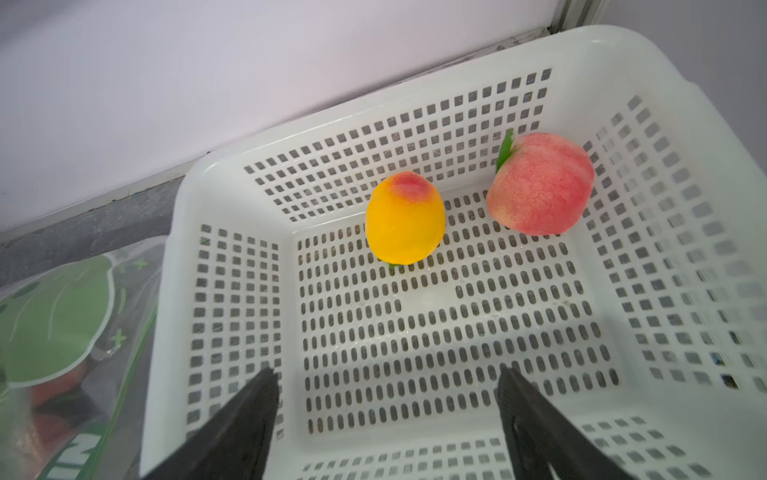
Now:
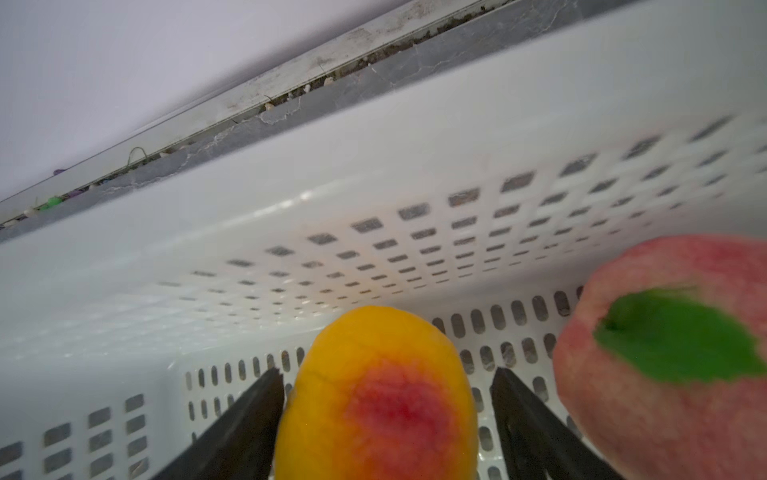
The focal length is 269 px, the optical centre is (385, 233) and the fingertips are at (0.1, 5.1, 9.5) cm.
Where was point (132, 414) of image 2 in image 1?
[274, 251]
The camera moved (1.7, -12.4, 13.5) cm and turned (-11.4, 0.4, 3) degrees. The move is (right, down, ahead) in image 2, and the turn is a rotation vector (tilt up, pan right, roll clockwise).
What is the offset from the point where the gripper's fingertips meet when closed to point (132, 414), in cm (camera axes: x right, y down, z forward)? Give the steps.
Same point in image 1: (274, 251)
Lens distortion: small
Without the rotation = (274, 251) rotated by (11.4, -0.4, -3) degrees = (271, 203)
Parallax in y = 203 - 414 = -211 px
Pixels from centre = 203 - 233 = -30 px
Depth = (focal length × move down - pixels from centre × move ahead) / parallax = (269 × (-12.4) - (-30) × 13.5) / (-211) = (-3335.6 - (-405)) / (-211) = -2930.6 / (-211) = 13.9 cm
Right of the camera ≈ -13.1 cm
Down from the camera ≈ 8.7 cm
Offset = (right, down, depth) - fingertips = (-13.1, 8.7, 13.9) - (0.1, 5.1, 9.5) = (-13.2, 3.6, 4.4) cm
Between the fingers? no
